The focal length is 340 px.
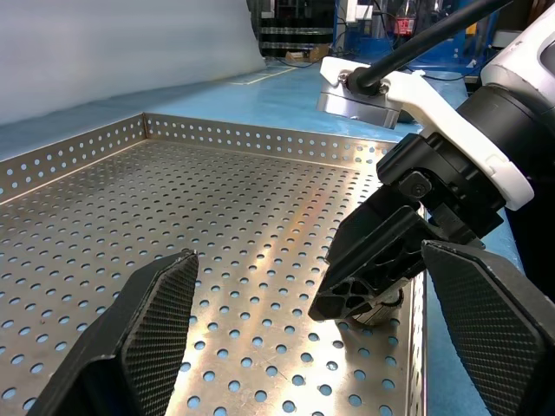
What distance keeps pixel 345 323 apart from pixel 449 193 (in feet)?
0.343

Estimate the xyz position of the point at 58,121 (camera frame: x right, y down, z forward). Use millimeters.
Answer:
(-379, -153, 579)

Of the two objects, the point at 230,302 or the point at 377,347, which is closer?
the point at 377,347

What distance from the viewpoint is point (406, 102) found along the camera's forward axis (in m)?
0.149

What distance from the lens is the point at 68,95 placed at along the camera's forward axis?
649 millimetres

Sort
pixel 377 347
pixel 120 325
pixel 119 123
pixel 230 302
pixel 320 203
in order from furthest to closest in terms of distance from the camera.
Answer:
pixel 119 123 > pixel 320 203 > pixel 230 302 > pixel 377 347 > pixel 120 325

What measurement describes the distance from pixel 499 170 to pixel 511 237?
0.634 ft

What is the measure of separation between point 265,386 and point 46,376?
4.59 inches

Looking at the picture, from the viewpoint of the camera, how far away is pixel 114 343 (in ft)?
0.202

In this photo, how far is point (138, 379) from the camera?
65 mm

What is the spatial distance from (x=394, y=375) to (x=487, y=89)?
0.494 feet

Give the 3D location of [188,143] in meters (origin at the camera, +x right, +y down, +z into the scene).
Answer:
(-0.129, -0.096, 0.487)

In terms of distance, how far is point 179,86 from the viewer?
33.78 inches

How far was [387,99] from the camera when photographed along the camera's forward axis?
0.504 feet

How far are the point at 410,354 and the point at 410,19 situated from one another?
47.99 inches

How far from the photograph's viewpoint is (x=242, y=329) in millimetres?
204

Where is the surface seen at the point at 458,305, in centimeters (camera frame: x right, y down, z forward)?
(4.6, 2.4, 8.6)

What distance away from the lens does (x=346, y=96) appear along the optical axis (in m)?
0.158

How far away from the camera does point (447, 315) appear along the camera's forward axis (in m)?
0.092

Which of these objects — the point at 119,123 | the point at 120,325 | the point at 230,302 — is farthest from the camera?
the point at 119,123

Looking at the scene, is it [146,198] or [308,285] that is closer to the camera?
[308,285]

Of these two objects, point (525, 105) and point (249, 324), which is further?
point (249, 324)

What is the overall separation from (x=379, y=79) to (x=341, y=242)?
84 millimetres
